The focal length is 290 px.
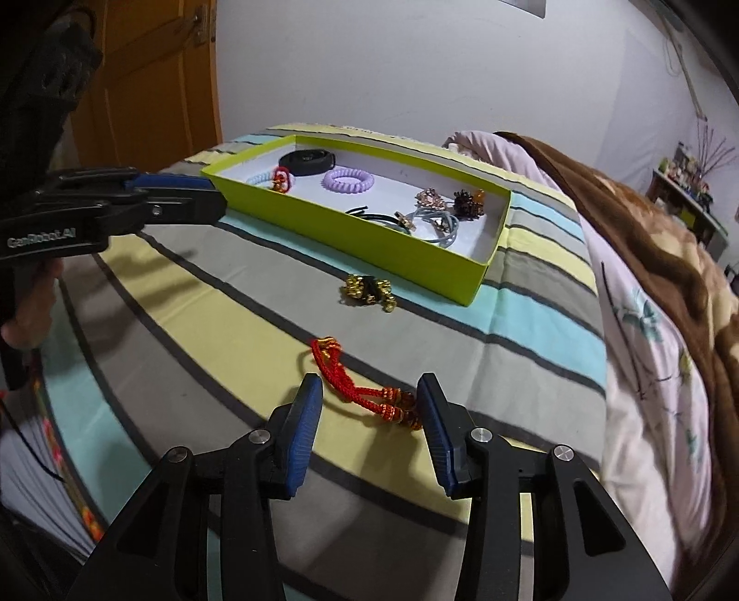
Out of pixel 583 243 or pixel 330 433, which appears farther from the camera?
pixel 583 243

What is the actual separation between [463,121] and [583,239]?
1.203 metres

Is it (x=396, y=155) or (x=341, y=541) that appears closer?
(x=341, y=541)

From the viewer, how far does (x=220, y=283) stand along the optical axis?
6.77 inches

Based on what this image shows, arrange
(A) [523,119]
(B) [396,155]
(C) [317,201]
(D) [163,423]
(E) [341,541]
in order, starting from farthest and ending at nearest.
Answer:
(A) [523,119]
(B) [396,155]
(C) [317,201]
(D) [163,423]
(E) [341,541]

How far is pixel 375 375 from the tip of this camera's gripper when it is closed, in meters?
0.010

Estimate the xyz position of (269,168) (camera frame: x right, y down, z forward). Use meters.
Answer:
(-0.121, -0.175, 0.306)

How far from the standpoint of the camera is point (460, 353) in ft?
0.487

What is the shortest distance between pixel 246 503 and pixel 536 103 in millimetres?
1687

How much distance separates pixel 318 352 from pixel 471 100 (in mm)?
1442

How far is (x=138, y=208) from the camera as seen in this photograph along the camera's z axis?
0.087 meters

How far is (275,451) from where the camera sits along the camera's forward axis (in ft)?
0.233

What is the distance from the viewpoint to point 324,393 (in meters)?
0.129

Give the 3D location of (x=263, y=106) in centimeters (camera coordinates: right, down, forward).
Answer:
(-49.7, -96.9, 103.0)

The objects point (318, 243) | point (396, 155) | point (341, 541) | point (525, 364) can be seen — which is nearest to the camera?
point (341, 541)

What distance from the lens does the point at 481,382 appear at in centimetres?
13.6

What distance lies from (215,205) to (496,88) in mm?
1479

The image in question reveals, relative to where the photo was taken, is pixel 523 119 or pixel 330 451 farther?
pixel 523 119

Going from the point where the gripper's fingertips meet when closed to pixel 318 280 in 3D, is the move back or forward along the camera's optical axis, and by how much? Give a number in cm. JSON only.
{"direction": "forward", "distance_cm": 5.0}

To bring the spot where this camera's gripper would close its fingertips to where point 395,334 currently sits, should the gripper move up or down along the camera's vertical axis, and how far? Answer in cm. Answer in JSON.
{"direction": "up", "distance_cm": 2.3}

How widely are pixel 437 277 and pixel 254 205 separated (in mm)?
160

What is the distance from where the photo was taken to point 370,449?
112 mm

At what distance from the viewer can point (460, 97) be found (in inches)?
39.80

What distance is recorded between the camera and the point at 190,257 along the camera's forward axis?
0.620 feet

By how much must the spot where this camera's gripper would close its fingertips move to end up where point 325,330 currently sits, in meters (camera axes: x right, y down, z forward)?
(-0.024, -0.025, 0.025)

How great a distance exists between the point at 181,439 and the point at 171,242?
0.585 ft

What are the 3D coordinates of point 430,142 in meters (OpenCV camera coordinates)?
(0.307, -0.823, 1.195)
